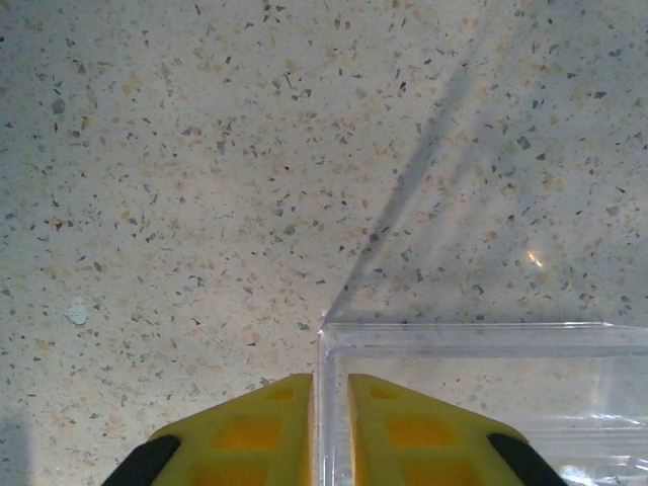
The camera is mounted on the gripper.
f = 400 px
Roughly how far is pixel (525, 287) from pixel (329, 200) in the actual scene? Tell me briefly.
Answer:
Just about 7.7 centimetres.
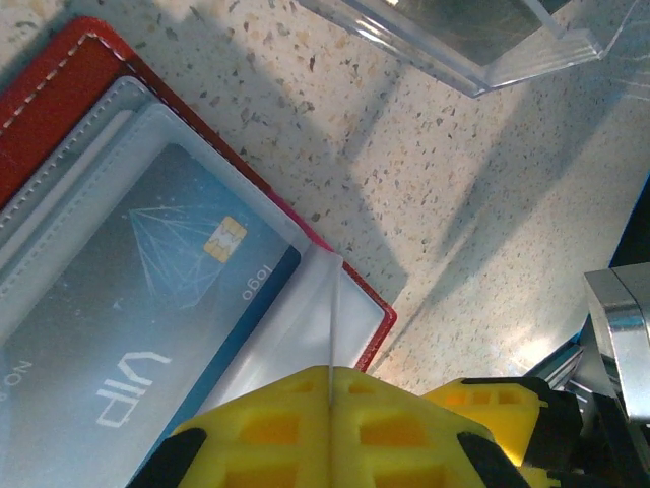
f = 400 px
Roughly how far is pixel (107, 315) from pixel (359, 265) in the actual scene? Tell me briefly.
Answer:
Just about 9.4 centimetres.
